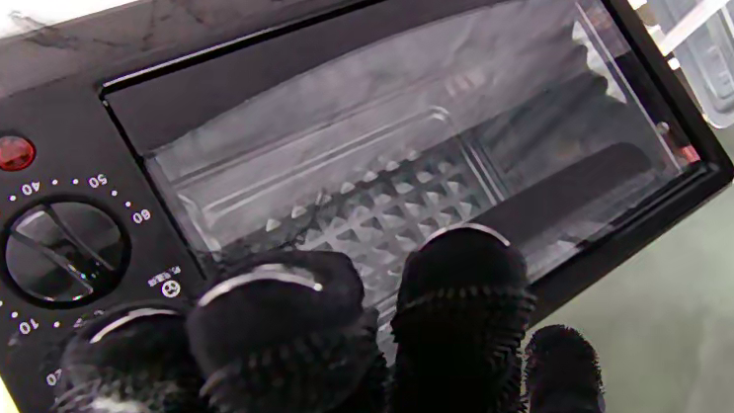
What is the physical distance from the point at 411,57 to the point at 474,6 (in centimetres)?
4.7

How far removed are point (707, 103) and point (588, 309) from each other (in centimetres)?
40.2

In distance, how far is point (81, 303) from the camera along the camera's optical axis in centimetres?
19.6

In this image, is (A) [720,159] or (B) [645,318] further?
(B) [645,318]

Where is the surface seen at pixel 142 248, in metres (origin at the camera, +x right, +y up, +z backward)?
(-0.079, -0.016, -0.205)

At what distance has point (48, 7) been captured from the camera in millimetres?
213

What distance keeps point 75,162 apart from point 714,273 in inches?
35.27

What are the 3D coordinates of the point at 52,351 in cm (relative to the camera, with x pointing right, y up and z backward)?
(-10.2, -4.8, -19.0)

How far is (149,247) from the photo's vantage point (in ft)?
0.677

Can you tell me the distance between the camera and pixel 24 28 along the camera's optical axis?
0.216 metres

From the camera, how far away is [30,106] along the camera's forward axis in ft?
0.698

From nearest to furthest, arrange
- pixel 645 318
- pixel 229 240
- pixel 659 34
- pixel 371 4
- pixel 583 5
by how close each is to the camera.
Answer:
1. pixel 229 240
2. pixel 371 4
3. pixel 583 5
4. pixel 659 34
5. pixel 645 318

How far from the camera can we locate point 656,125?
28.5cm

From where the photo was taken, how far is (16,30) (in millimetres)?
215

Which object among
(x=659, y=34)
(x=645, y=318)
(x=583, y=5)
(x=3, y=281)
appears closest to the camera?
(x=3, y=281)

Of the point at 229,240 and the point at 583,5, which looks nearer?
the point at 229,240

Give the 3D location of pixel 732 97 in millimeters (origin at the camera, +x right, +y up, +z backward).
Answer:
(271, 81, -371)

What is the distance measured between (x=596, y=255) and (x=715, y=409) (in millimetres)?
673

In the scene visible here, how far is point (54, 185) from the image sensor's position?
0.676 ft

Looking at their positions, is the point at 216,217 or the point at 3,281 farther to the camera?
the point at 216,217

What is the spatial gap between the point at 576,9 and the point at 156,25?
0.216 m

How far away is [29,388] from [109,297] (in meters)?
0.036

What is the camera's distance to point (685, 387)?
2.347 feet
